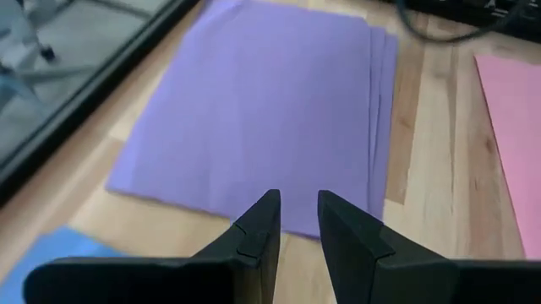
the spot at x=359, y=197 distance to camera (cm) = 24.7
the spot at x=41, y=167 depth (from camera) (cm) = 23.7
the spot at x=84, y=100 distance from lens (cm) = 26.3
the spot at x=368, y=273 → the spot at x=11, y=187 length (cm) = 28.8
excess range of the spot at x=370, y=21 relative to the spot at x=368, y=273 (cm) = 31.4
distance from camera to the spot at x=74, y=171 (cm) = 23.8
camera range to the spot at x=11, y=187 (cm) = 22.5
